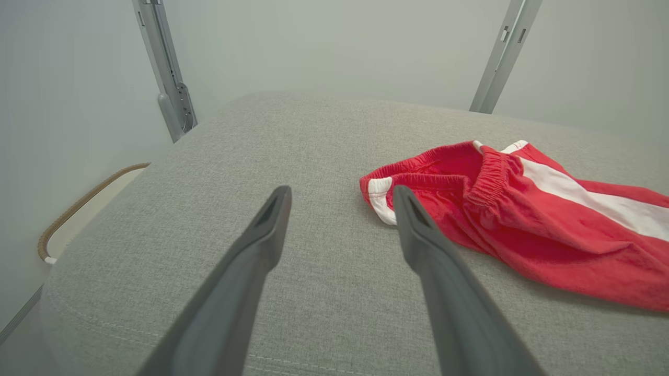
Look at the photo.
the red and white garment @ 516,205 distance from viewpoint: 190 mm
